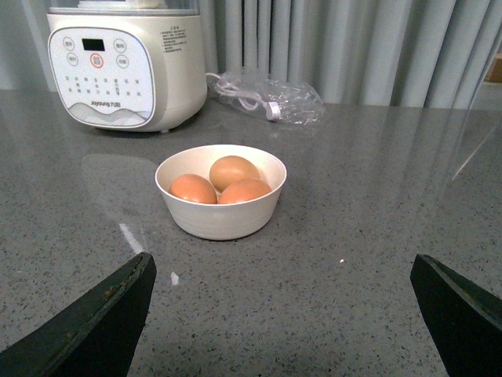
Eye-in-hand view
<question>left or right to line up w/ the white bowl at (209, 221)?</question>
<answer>Left</answer>
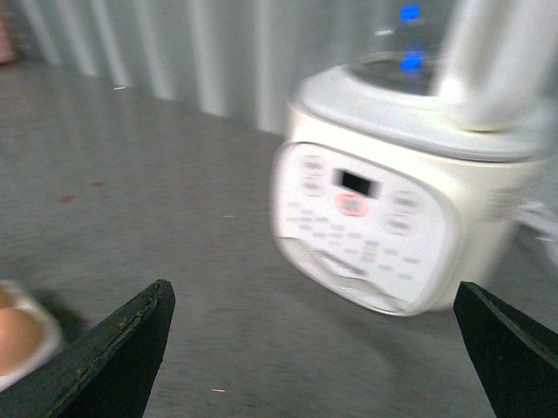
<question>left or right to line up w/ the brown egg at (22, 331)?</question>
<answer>Left</answer>
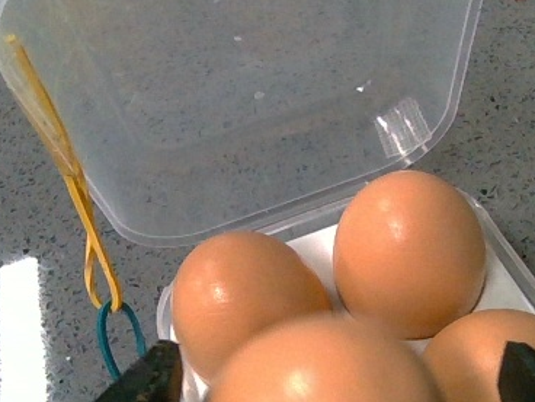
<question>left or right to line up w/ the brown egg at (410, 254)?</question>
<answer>Right</answer>
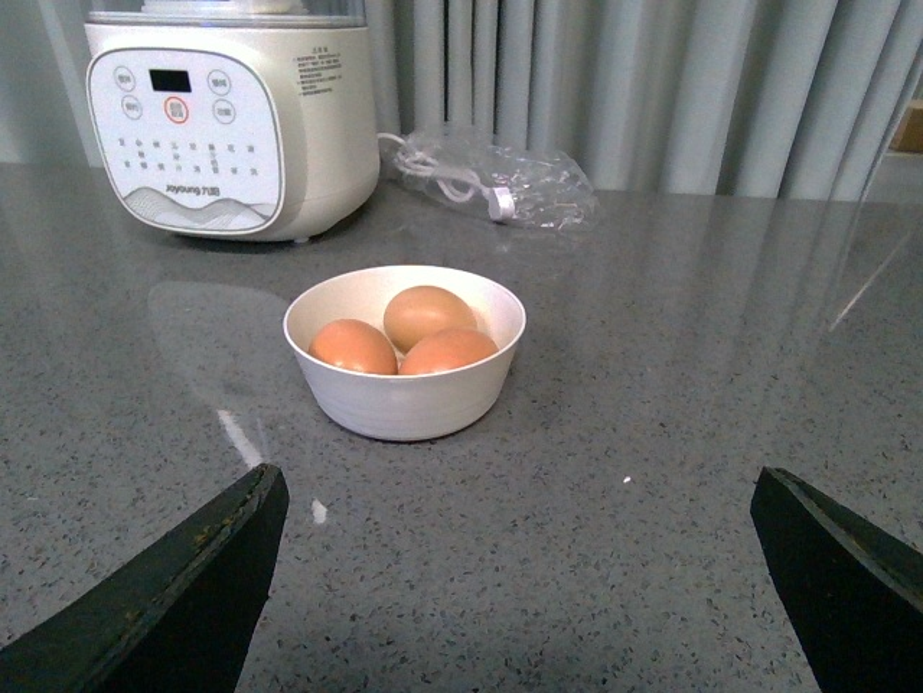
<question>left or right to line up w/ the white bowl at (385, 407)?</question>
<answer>Left</answer>
